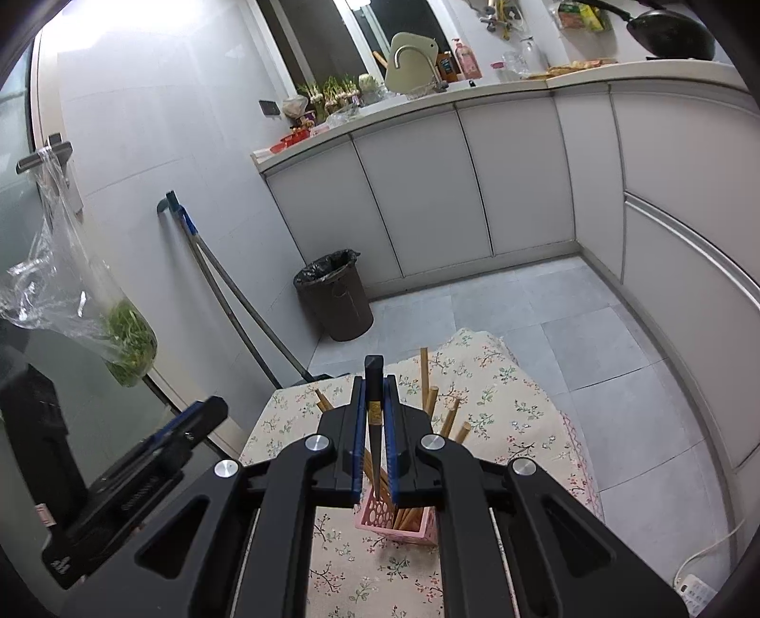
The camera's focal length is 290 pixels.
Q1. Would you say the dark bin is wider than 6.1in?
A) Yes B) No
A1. A) Yes

